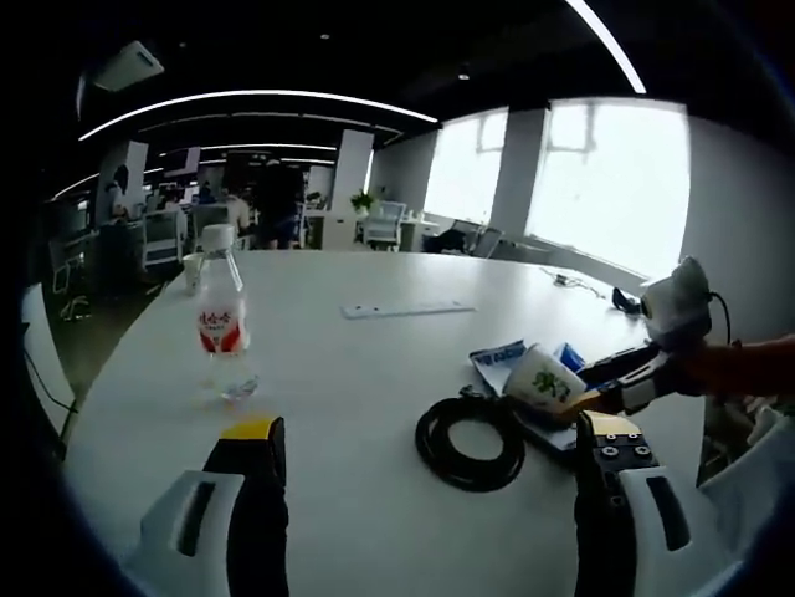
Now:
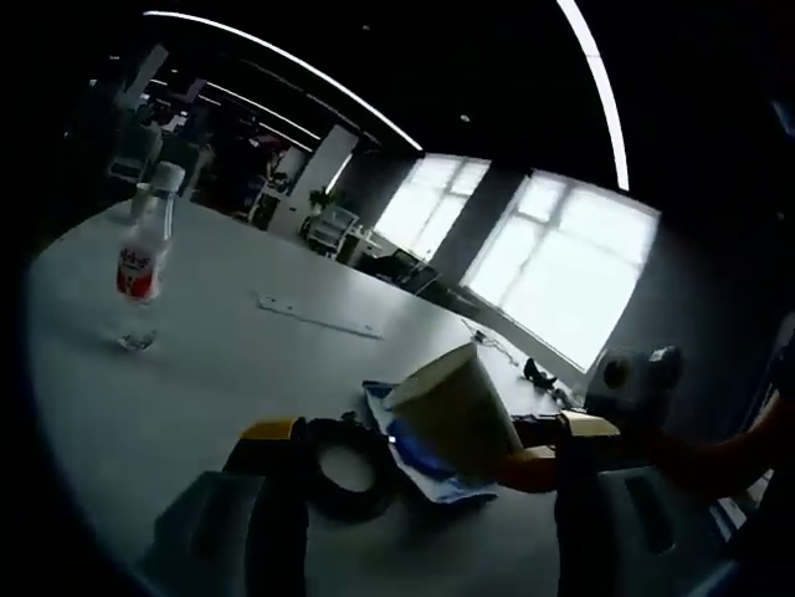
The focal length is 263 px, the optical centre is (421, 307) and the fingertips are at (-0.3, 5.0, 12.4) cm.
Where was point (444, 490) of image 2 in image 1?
[569, 437]
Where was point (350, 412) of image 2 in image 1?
[467, 386]
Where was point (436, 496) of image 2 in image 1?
[564, 445]
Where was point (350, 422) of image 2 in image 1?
[469, 395]
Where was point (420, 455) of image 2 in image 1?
[536, 411]
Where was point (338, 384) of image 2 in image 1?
[448, 364]
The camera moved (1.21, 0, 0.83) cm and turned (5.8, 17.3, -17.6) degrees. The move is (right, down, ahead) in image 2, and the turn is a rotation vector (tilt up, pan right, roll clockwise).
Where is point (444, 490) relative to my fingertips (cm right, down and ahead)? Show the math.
Same point in image 1: (569, 437)
Lens distortion: too large to triangulate
Depth ≈ 23.5 cm
Right of the camera ≈ 2.4 cm
Down from the camera ≈ 20.0 cm
Offset = (right, down, depth) - fingertips = (2.4, 20.0, 23.5) - (-0.3, 5.0, 12.4) = (2.7, 15.0, 11.1) cm
If I closed now, would that point be between the fingertips? no
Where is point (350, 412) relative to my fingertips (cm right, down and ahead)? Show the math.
Same point in image 1: (467, 386)
Lens distortion: small
With the camera's turn undone = (467, 386) rotated by (-5.8, -17.3, 17.6) degrees = (357, 415)
Parallax in x = 357 - 350 = 7 px, too small to triangulate
Depth ≈ 27.5 cm
Right of the camera ≈ -8.1 cm
Down from the camera ≈ 12.0 cm
Offset = (right, down, depth) - fingertips = (-8.1, 12.0, 27.5) - (-0.3, 5.0, 12.4) = (-7.8, 7.0, 15.1) cm
If I closed now, would that point be between the fingertips? no
